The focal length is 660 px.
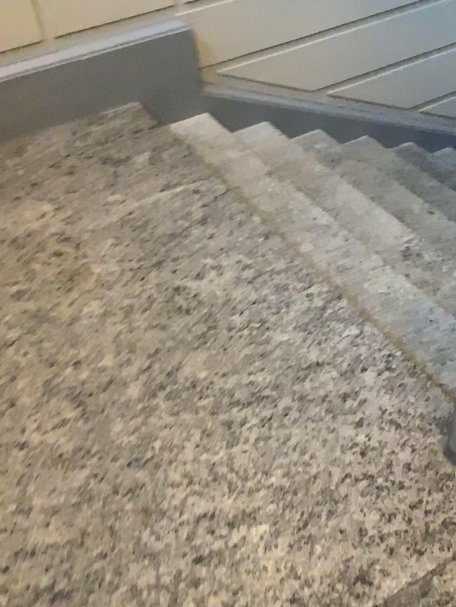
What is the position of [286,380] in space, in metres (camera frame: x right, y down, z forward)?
(0.16, 0.20, 1.74)

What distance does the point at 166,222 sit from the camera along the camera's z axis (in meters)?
2.33

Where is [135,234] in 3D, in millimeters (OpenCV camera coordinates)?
(-319, -236, 2292)

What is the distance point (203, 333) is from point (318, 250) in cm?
63

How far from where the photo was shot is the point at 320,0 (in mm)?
3229

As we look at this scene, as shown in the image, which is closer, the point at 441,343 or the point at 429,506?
the point at 429,506

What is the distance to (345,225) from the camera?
2.61 metres

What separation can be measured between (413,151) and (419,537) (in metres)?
3.01

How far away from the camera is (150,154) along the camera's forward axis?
8.86ft

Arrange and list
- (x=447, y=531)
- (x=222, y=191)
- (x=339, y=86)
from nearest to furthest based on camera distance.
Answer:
1. (x=447, y=531)
2. (x=222, y=191)
3. (x=339, y=86)

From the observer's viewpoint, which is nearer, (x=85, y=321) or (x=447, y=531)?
(x=447, y=531)

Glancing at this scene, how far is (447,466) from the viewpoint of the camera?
149 cm

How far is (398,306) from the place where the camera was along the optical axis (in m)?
2.12

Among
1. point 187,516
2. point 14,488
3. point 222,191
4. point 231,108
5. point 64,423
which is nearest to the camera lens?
point 187,516

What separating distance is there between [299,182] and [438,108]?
1.65 metres

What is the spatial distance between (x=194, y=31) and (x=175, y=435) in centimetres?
208

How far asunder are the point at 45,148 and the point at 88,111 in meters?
0.28

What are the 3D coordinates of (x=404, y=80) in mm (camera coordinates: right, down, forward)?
(1009, -1276, 3766)

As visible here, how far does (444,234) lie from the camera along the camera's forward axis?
2871 millimetres

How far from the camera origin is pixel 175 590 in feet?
4.43

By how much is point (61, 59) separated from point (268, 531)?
218 cm

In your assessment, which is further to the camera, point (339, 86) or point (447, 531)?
point (339, 86)

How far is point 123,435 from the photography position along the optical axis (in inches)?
65.4
